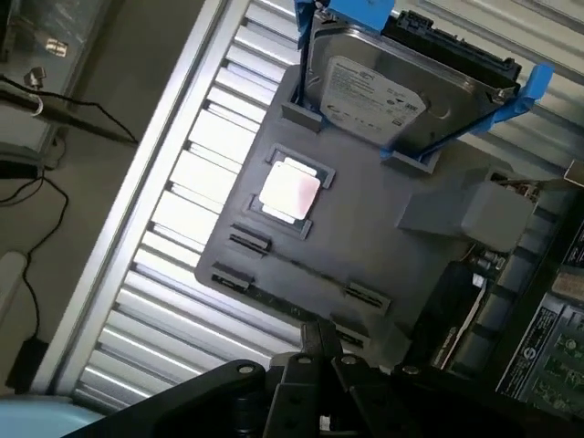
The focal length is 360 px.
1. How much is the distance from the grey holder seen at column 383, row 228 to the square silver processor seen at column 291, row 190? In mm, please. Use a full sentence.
From the grey holder seen at column 383, row 228 to the square silver processor seen at column 291, row 190 it is 87 mm.
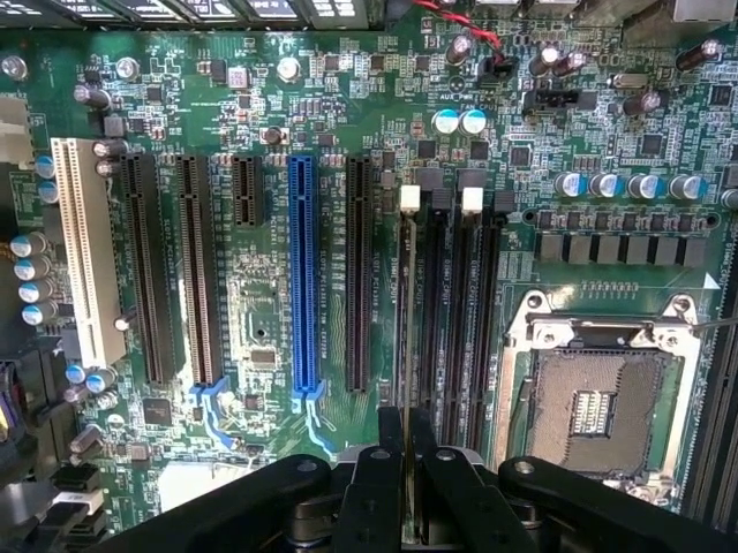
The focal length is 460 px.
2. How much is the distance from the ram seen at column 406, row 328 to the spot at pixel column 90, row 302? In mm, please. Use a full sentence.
From the ram seen at column 406, row 328 to the spot at pixel column 90, row 302 it is 120 mm.
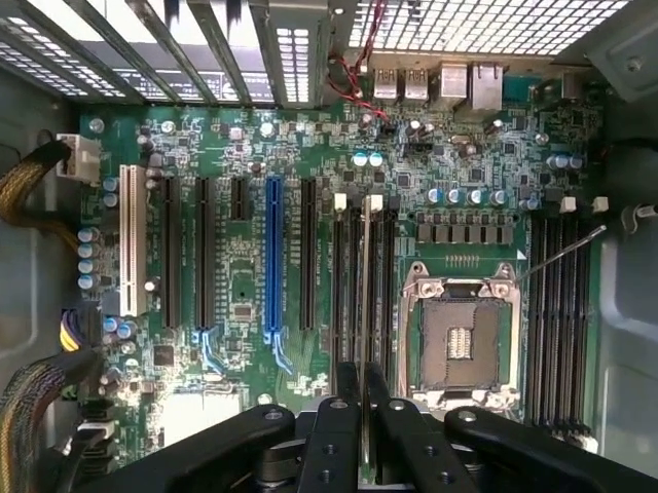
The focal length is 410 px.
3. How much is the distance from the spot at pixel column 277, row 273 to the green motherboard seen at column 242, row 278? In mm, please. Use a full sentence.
From the spot at pixel column 277, row 273 to the green motherboard seen at column 242, row 278 it is 23 mm.
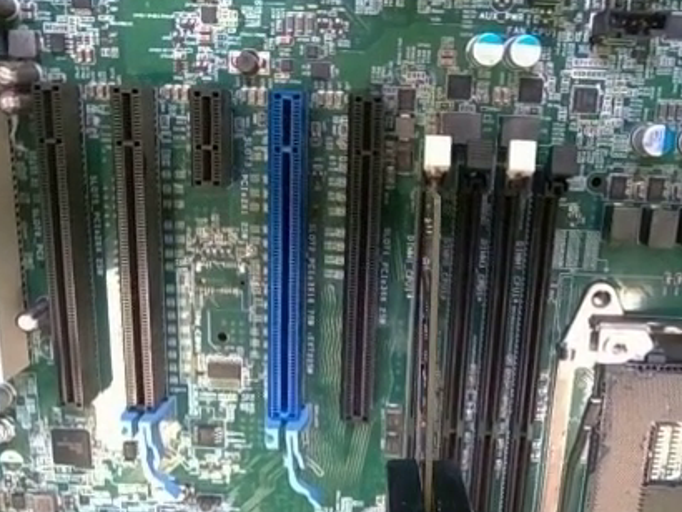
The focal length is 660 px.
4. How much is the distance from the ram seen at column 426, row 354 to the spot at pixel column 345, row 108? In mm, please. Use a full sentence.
From the ram seen at column 426, row 354 to the spot at pixel column 345, row 108 it is 72 mm.
